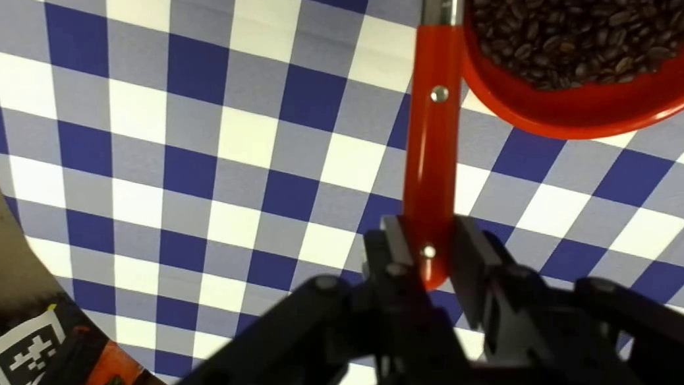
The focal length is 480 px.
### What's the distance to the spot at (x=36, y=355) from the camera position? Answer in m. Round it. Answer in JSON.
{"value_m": 1.56}

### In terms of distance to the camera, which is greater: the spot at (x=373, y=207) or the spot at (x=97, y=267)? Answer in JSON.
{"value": "spot at (x=97, y=267)"}

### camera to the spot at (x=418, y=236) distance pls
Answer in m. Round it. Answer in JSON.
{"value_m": 0.16}

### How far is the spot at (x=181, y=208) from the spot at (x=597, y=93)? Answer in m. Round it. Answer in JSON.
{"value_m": 0.32}

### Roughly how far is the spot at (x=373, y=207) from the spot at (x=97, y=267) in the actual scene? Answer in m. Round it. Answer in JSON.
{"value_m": 0.27}

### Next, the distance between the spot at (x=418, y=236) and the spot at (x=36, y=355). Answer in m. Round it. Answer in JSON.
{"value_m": 1.81}

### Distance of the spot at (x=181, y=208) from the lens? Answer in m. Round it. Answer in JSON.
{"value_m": 0.41}

